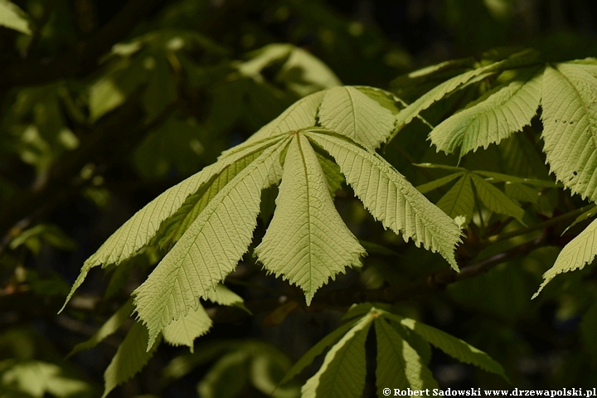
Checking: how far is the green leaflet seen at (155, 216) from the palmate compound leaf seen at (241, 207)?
49 mm
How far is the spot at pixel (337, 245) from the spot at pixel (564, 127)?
149 mm
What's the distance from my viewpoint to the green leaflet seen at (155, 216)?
495 mm
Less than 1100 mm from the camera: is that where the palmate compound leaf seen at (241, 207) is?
Yes
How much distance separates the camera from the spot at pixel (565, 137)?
504 mm
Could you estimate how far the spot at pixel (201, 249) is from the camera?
470 mm
